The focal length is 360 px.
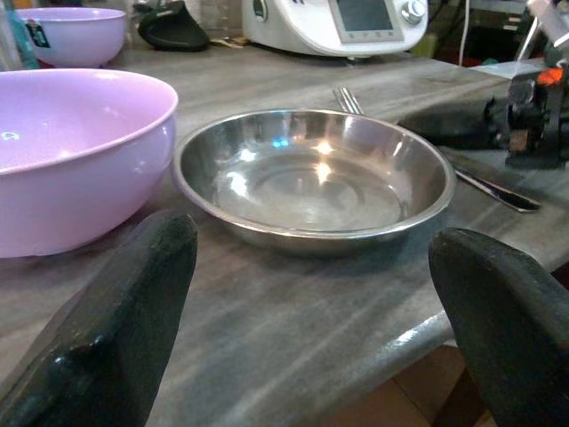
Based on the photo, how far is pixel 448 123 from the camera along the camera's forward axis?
0.270 m

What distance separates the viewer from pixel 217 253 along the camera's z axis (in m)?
0.187

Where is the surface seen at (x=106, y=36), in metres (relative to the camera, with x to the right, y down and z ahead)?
(-0.229, -0.221, 0.455)

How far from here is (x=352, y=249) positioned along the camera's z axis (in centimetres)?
17.1

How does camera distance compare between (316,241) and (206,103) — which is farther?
(206,103)

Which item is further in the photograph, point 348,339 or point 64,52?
point 64,52

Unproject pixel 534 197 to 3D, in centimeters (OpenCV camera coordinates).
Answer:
(16.8, -1.0, 24.6)

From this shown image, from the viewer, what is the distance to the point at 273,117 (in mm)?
261

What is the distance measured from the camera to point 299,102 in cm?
39.3

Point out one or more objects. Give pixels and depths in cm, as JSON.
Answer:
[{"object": "steel bowl", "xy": [310, 183], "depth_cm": 24.1}]

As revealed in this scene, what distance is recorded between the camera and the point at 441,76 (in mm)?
523

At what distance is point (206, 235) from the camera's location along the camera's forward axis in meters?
0.198

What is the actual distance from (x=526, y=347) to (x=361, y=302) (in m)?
0.103

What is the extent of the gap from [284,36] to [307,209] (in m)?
0.413

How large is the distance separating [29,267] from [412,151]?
0.750 feet

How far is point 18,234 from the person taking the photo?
0.134 m

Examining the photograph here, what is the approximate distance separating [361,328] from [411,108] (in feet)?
1.008

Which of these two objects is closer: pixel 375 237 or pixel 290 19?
pixel 375 237
